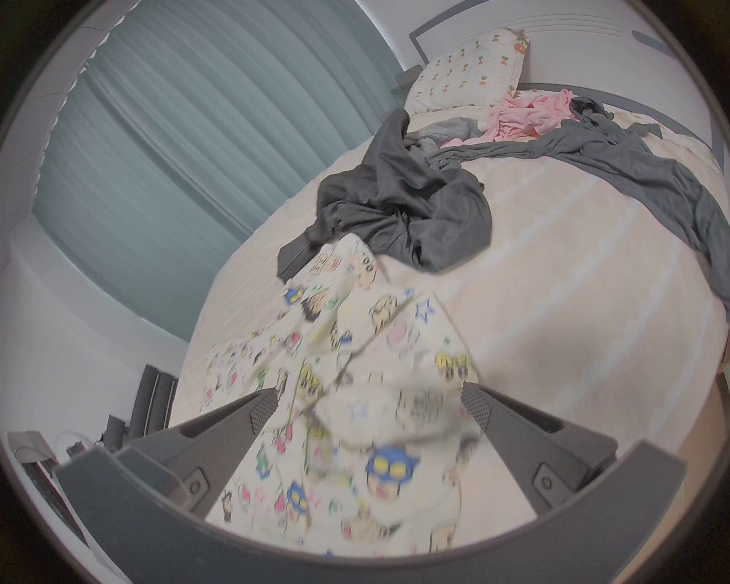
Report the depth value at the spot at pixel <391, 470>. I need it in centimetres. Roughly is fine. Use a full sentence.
The spot at pixel <391, 470> has a depth from the camera of 11 cm.
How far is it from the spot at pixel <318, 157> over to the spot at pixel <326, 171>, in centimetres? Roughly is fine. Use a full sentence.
Measured in 3D, the distance from the spot at pixel <318, 157> to the spot at pixel <326, 171> is 37 cm.
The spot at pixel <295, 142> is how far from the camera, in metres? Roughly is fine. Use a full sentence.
Relative to the camera, the spot at pixel <295, 142> sits at a depth of 1.10 m.
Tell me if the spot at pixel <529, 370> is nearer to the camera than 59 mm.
no
